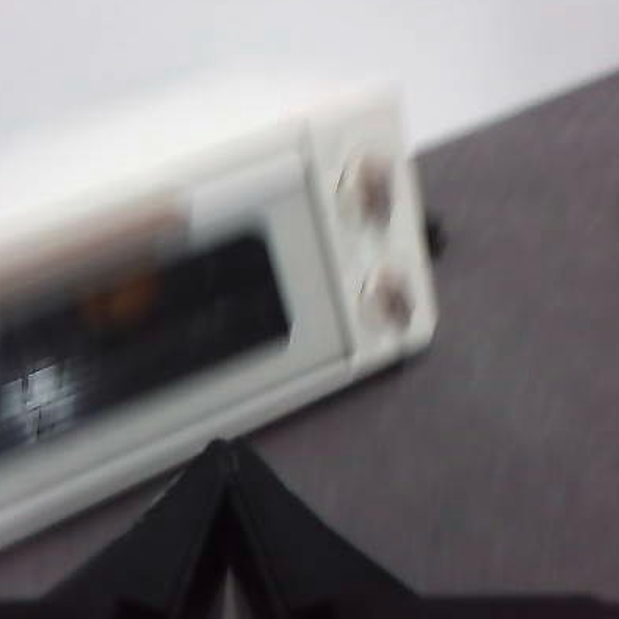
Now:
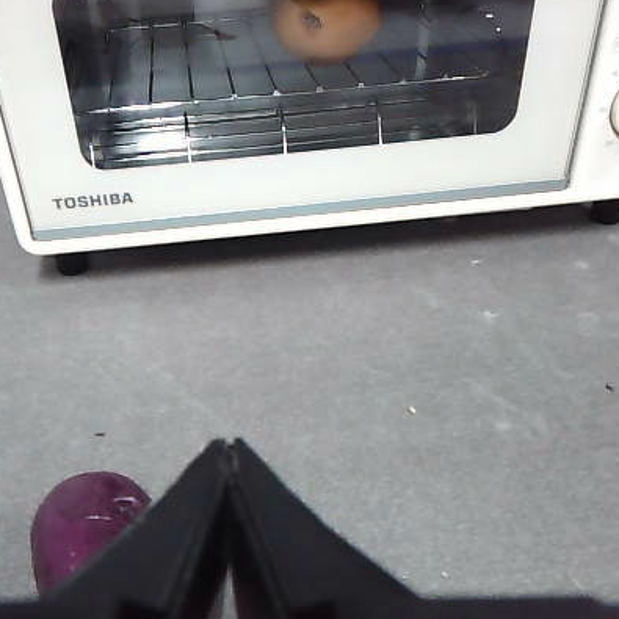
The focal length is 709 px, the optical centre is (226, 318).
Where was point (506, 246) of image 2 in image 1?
[324, 411]
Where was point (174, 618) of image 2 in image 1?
on the gripper
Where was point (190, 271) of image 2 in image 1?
[65, 518]
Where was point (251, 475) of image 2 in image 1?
on the gripper
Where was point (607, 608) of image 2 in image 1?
on the gripper
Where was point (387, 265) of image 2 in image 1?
hidden
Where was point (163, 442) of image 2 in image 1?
out of view
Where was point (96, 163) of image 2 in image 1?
out of view
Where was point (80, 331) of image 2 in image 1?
out of view
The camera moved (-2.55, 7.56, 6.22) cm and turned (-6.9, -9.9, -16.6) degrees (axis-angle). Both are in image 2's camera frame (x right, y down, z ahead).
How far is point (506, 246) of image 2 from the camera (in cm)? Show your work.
In image 1: (324, 411)
Lens distortion: small
Corrected for the turn = (324, 411) rotated by (6.9, 9.9, 16.6) degrees = (430, 371)
Shift in y = 371 − 246 = 125 px
Pixels from centre = 371 − 318 = 53 px
Depth = (focal length × move down − pixels from centre × move ahead) / shift = (709 × 7.56 − 53 × 6.22) / 125 = (5360.04 − 329.66) / 125 = 5030.38 / 125 = 40.2 cm
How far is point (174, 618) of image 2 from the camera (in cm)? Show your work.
In image 1: it moves with the camera, so can't triangulate
Estimated depth ≈ 7.8 cm
